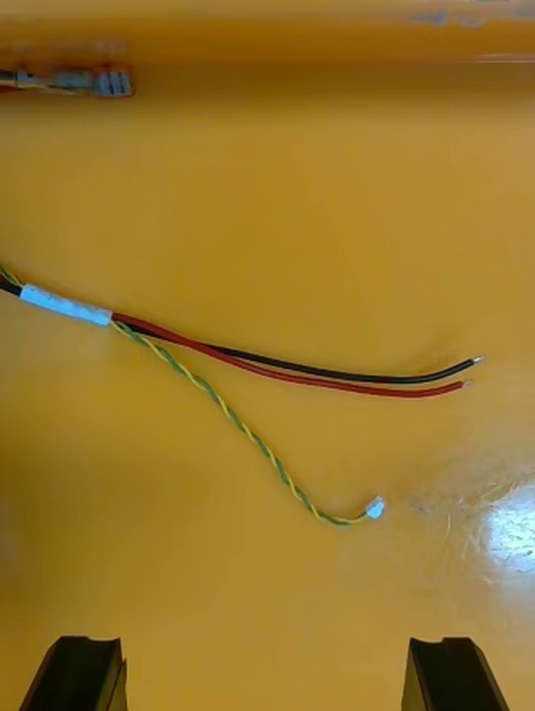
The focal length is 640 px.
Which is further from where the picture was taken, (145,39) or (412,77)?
(412,77)

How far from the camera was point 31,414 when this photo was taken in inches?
7.31

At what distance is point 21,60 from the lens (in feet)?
0.448

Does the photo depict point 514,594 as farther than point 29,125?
Yes

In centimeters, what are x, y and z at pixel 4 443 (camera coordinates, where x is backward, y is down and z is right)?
(-19.0, 2.6, -7.9)

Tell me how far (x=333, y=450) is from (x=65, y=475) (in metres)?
0.082

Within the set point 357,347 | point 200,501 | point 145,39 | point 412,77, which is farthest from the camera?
point 200,501

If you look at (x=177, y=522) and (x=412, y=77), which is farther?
(x=177, y=522)

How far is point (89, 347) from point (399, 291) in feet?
0.283

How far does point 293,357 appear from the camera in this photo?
0.177 metres

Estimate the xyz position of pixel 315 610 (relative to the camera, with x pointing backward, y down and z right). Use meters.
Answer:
(-0.214, 0.086, 0.016)

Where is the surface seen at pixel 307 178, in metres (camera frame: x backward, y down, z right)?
(-0.157, -0.044, 0.010)

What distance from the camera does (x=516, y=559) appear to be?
0.204m

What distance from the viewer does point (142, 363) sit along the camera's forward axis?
17.8 centimetres

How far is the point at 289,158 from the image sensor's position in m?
0.155

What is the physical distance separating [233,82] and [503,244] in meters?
0.079

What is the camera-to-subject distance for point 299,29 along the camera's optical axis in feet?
0.298

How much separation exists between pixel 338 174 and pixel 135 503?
0.115 meters

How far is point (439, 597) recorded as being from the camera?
0.211 m

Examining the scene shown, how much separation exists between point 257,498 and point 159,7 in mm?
145

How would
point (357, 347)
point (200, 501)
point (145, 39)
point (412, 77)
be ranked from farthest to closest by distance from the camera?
point (200, 501) → point (357, 347) → point (412, 77) → point (145, 39)

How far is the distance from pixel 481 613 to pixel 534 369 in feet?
0.299

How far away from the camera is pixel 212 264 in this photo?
0.167 m
